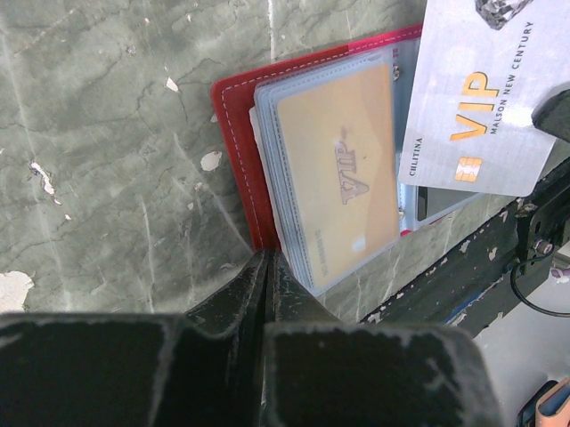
- Where in the image can you see the holder?
- column 236, row 143
- Need depth of pixel column 208, row 286 from the camera. Roughly is fine.
- 0.15 meters
